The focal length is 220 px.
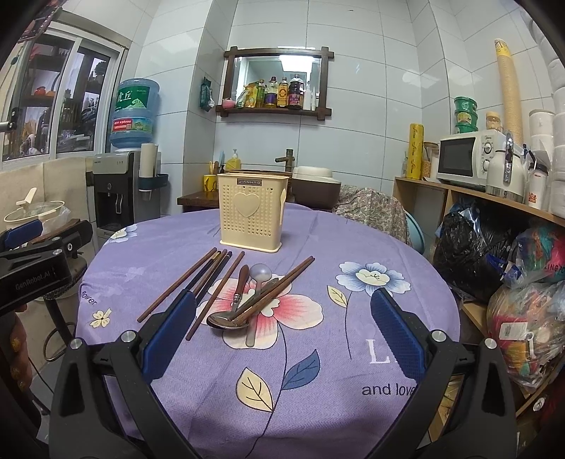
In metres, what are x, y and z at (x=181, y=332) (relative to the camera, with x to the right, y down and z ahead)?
(-0.046, 0.047, 0.084)

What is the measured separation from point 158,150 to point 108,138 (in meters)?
0.37

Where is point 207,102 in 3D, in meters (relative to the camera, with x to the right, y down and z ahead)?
(-0.441, -0.735, 1.070)

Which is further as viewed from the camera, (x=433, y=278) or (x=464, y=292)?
(x=464, y=292)

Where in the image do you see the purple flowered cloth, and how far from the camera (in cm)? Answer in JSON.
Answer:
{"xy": [317, 353], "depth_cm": 19.8}

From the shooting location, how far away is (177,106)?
96.3 cm

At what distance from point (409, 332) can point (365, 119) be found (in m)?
1.50

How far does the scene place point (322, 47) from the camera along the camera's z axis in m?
1.10

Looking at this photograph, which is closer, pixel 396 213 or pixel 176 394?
pixel 176 394

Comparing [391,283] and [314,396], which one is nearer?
[314,396]

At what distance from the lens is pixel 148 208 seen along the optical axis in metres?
1.00

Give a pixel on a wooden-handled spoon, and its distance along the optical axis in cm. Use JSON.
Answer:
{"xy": [219, 320], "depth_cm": 22.2}

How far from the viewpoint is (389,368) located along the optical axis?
170 mm

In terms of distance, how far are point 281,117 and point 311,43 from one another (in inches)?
25.66

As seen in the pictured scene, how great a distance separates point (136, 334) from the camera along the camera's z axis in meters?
0.06

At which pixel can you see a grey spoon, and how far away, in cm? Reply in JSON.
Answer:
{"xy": [259, 279], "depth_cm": 32.3}

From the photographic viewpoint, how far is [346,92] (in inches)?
47.81

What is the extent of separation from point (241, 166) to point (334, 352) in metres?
1.37

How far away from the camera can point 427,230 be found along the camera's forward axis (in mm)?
1152

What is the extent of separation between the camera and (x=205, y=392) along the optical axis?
0.454 ft
